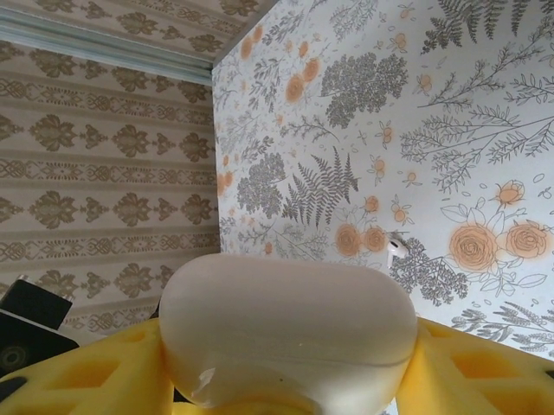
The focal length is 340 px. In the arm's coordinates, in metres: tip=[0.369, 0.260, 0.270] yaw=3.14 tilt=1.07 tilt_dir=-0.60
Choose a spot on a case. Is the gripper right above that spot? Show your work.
Case: at (286, 320)
Spot straight below the gripper: (283, 335)
Gap right in the picture ≈ 0.018 m
Gap up in the picture ≈ 0.010 m
Picture right, in the arm's axes = (cos(yaw), sin(yaw)) = (cos(3.14), sin(3.14)) = (-1.000, 0.002)
Picture up, in the arm's axes = (-sin(yaw), cos(yaw)) = (-0.002, -1.000)
Move = gap right · picture right + gap up · picture up = 0.018 · (-1.000, 0.002) + 0.010 · (-0.002, -1.000) = (-0.018, -0.010) m
Goal = tip + move = (0.369, 0.260) + (-0.018, -0.010) = (0.351, 0.250) m
Length of the move = √((-0.018)² + (-0.010)²) = 0.021 m
Lined up (within 0.02 m)? 0.021 ≥ 0.02, so no
